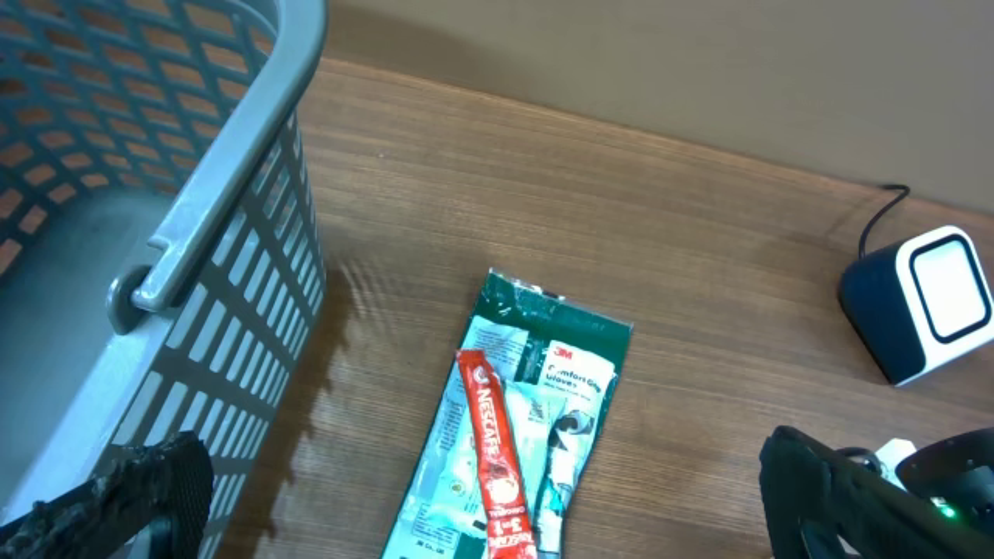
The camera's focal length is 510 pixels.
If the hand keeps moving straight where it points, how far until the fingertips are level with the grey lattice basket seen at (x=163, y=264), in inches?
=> Roughly 2.6 in.
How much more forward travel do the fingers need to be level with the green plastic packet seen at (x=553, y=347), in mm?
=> It's 292 mm.
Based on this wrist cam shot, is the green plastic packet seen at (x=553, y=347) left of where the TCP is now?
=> no
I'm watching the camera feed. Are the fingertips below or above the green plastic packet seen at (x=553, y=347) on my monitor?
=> The fingertips appear below the green plastic packet seen at (x=553, y=347) in the picture.
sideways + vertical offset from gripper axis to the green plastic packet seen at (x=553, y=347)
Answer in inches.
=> In the gripper's frame, pointing the fingers straight at the green plastic packet seen at (x=553, y=347) calls for a shift of 1.8 in to the right and 6.6 in down.
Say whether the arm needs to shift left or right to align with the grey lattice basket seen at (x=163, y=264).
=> For the grey lattice basket seen at (x=163, y=264), it's left.
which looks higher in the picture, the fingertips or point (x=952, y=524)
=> The fingertips are higher in the picture.
